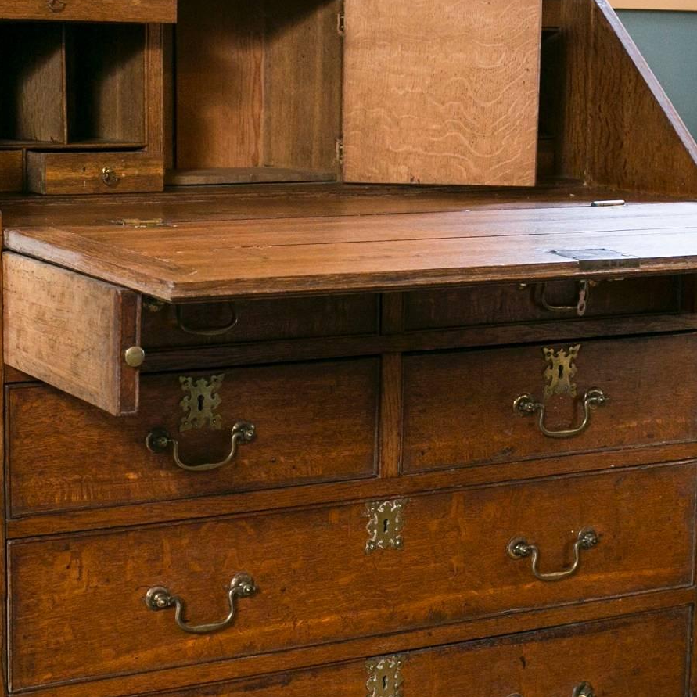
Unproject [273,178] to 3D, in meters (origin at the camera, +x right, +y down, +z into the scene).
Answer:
(-0.12, -0.27, 2.74)

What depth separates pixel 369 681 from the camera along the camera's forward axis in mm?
2357

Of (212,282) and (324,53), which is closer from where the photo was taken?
(212,282)

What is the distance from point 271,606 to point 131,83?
816 millimetres

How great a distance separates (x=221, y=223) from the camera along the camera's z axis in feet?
7.14

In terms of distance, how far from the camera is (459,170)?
2.65 m

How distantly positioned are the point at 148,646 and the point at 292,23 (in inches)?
44.1

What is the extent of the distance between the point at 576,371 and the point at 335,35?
0.69 meters

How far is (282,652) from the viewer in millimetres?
2283

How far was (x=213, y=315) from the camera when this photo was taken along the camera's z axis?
2.15 meters

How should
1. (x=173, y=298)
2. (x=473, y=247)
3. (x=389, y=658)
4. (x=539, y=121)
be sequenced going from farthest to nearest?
(x=539, y=121), (x=389, y=658), (x=473, y=247), (x=173, y=298)

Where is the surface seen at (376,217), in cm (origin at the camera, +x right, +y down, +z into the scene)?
(4, -18, 227)

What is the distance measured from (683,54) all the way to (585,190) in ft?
2.11

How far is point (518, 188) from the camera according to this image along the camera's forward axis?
8.83 ft

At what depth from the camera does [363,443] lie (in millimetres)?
2296

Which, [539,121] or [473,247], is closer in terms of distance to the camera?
[473,247]

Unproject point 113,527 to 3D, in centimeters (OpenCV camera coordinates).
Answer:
(-30, 23, 214)

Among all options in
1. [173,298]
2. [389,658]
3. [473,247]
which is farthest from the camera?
[389,658]

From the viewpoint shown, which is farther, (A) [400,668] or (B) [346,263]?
(A) [400,668]

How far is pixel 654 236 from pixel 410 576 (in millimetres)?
594

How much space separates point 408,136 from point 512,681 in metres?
0.87

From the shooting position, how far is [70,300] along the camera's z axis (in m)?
1.88

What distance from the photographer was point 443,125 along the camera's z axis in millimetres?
2650
